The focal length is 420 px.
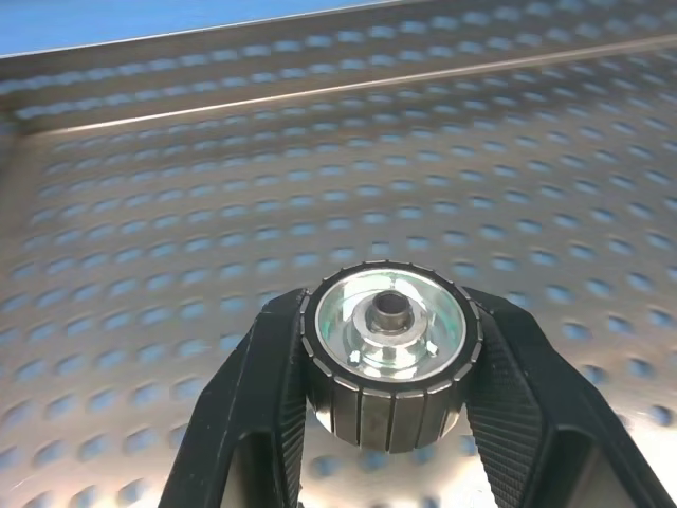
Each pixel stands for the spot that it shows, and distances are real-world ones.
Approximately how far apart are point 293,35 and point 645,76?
0.203 m

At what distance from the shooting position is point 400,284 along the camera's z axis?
3.49 inches

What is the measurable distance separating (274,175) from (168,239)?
6.2cm

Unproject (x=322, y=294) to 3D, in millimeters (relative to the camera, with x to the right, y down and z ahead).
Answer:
(-2, 8, 85)

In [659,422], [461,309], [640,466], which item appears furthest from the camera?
[659,422]

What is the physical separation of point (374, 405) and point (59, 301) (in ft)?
0.563

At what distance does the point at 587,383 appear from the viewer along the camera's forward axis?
64 millimetres

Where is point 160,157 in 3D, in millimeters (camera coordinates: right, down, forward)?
(-97, -55, 234)

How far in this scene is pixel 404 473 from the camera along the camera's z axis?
0.422 feet

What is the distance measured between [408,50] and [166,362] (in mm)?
213

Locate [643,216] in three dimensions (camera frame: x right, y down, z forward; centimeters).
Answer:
(13.9, -1.7, 18.5)

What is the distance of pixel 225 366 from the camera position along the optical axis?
0.068 meters

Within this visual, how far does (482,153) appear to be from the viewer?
0.214m

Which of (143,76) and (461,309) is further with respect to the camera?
(143,76)

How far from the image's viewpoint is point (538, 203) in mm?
194

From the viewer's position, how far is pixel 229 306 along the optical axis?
17.6cm

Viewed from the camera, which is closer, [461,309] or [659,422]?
[461,309]

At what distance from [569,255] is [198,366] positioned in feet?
0.524

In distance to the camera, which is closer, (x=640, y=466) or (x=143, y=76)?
(x=640, y=466)

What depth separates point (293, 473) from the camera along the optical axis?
0.068 meters

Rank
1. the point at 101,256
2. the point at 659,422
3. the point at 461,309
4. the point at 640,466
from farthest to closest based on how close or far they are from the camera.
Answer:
the point at 101,256 > the point at 659,422 > the point at 461,309 > the point at 640,466

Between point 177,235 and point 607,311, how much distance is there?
189 mm

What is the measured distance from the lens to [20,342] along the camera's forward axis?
17.3 centimetres
